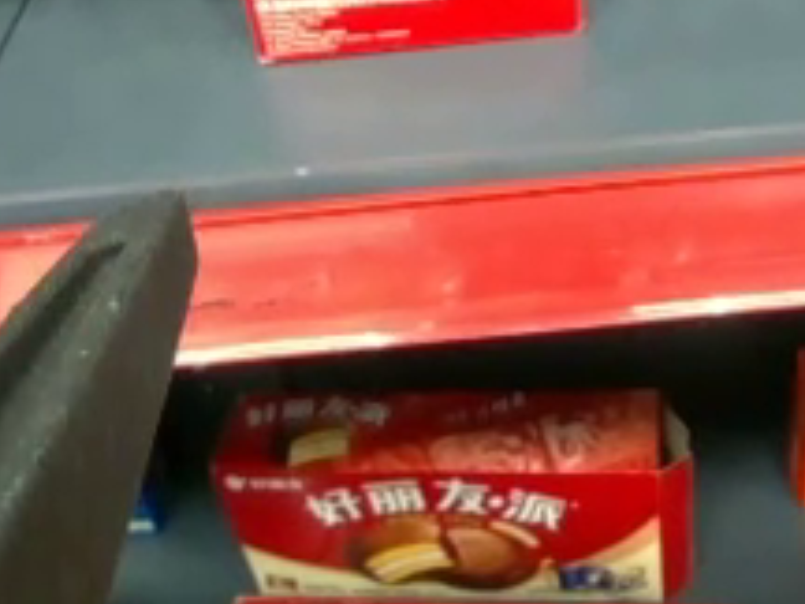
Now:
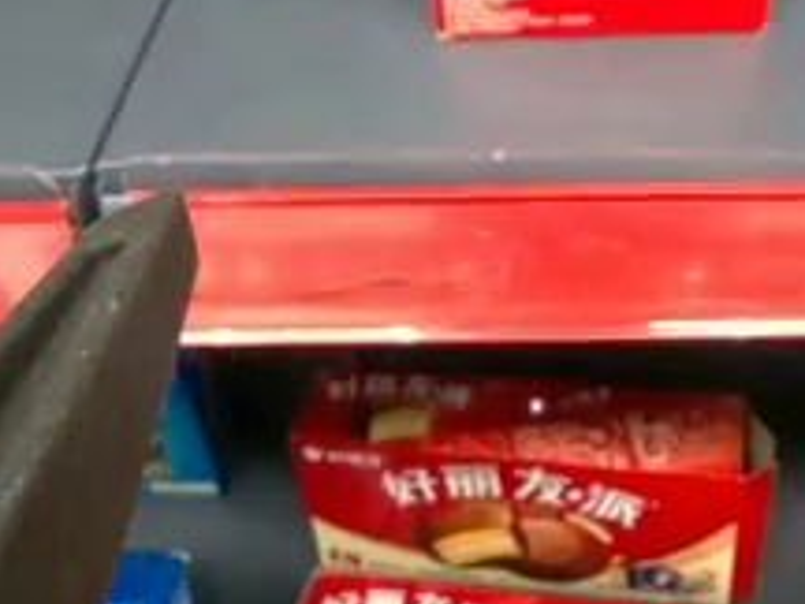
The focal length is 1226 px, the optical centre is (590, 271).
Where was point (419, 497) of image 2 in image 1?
[344, 517]
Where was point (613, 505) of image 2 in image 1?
[534, 509]
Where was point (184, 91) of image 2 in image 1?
[12, 134]
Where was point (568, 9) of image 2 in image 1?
[383, 24]
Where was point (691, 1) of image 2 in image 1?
[502, 6]
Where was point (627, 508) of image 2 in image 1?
[549, 511]
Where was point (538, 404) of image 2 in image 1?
[455, 415]
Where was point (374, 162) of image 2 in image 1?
[190, 187]
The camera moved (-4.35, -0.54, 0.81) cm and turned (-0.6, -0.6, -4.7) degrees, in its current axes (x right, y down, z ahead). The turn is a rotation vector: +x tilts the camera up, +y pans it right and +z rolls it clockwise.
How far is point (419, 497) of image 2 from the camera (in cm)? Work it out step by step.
In image 1: (344, 517)
Lens distortion: small
Without the rotation = (344, 517) rotated by (0.6, 0.6, 4.7) degrees = (339, 483)
Shift in x = 339 − 419 = -80 px
Pixels from centre = 339 − 590 = -251 px
Depth = (focal length × move right − pixels from centre × move ahead) ÷ shift = (1226 × (-4.35) − (-251) × 0.81) ÷ (-80) = (-5333.1 − (-203.31)) ÷ (-80) = -5129.79 ÷ (-80) = 64.1 cm
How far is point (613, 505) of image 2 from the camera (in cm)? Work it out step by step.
In image 1: (534, 509)
Lens distortion: small
Without the rotation = (534, 509) rotated by (0.6, 0.6, 4.7) degrees = (528, 491)
Shift in x = 528 − 613 = -85 px
Pixels from centre = 528 − 590 = -62 px
Depth = (focal length × move right − pixels from centre × move ahead) ÷ shift = (1226 × (-4.35) − (-62) × 0.81) ÷ (-85) = (-5333.1 − (-50.22)) ÷ (-85) = -5282.88 ÷ (-85) = 62.2 cm
